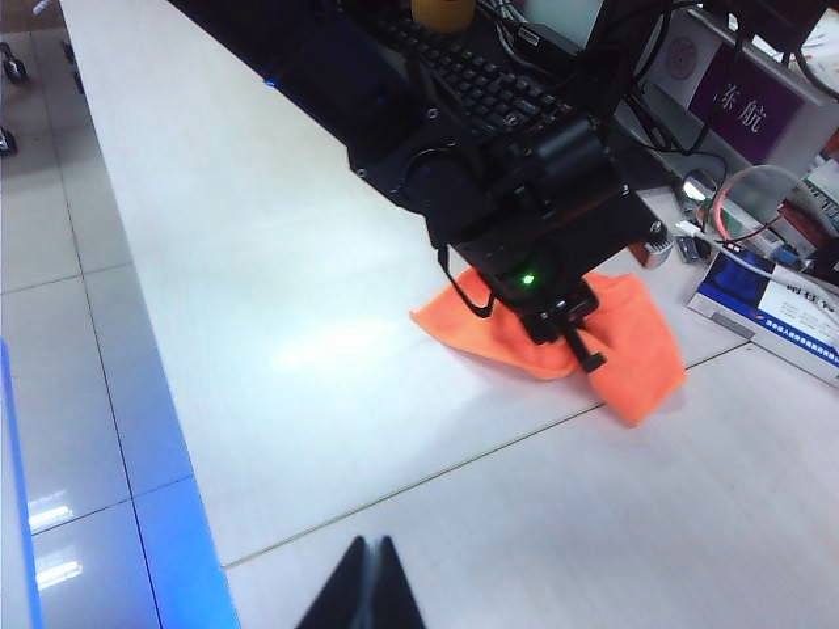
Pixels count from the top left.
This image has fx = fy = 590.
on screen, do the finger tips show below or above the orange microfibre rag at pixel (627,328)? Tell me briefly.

The finger tips appear below the orange microfibre rag at pixel (627,328) in the picture.

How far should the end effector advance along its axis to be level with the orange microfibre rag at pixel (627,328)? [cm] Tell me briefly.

Around 36 cm to go.

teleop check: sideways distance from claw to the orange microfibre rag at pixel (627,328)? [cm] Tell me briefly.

It's 17 cm right.

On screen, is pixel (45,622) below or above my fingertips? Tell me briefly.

Pixel (45,622) appears below the fingertips in the frame.

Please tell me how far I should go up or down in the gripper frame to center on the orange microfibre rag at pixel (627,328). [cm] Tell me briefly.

Move 19 cm down.

